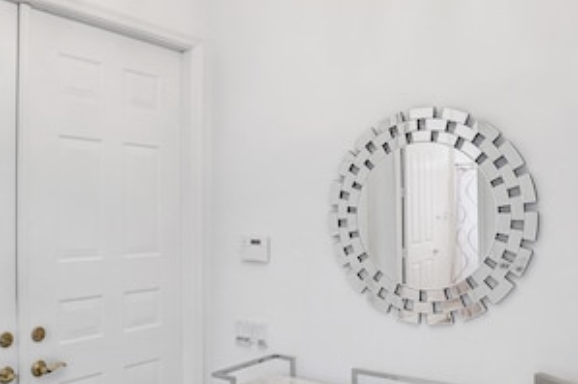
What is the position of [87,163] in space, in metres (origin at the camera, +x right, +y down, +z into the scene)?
(-0.83, -0.12, 2.43)

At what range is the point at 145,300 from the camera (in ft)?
8.74

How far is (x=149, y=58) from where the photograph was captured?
2.72 metres

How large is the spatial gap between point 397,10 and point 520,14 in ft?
1.55

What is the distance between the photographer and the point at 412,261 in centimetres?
235

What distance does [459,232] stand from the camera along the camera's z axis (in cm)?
224

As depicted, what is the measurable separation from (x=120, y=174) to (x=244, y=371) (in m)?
1.07

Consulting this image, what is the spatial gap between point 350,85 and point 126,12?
1.00 metres

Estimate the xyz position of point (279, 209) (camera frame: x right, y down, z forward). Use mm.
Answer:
(-48, 81, 2713)

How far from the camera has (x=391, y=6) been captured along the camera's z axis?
244 cm

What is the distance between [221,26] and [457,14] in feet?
3.76

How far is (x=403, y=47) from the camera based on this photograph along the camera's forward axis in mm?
2406

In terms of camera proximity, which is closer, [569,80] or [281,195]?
[569,80]

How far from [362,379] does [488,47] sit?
4.53 ft

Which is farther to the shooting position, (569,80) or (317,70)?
(317,70)

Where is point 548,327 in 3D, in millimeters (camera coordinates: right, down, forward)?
(880, 464, 2074)

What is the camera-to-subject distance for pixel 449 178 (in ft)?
7.45

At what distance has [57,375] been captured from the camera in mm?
2301

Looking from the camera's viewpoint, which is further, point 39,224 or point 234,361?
point 234,361

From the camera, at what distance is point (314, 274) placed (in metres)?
2.61

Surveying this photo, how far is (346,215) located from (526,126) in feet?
2.50
